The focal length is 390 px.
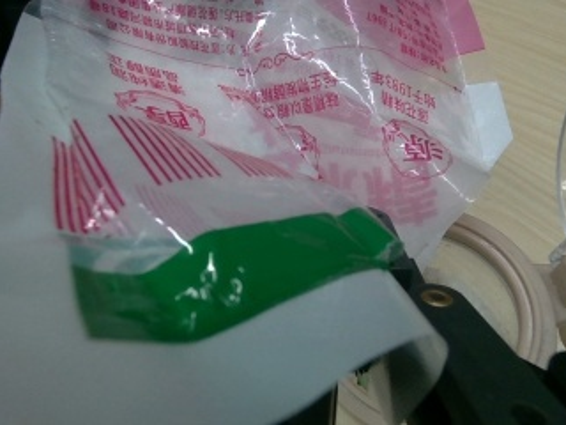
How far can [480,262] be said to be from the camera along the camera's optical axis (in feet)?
0.43

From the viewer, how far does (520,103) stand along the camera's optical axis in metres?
0.28

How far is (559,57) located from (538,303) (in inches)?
10.92

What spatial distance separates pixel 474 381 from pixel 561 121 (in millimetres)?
281

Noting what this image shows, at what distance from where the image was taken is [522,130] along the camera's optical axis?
26.0cm

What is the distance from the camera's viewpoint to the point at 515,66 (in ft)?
0.97

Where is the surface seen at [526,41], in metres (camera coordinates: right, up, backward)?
(0.209, 0.147, -0.311)

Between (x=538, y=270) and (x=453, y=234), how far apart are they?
0.094 feet

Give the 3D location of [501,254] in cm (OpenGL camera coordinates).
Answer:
(7.5, -1.4, -12.5)

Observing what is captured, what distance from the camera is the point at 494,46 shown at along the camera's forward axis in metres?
0.32

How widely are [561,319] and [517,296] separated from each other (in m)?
0.01

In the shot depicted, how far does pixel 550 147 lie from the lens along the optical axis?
0.25 meters

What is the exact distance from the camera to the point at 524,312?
114 millimetres

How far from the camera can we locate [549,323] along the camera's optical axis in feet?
0.36

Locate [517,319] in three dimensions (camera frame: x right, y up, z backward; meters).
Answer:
(0.075, -0.034, -0.117)

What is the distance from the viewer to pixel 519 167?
9.62 inches
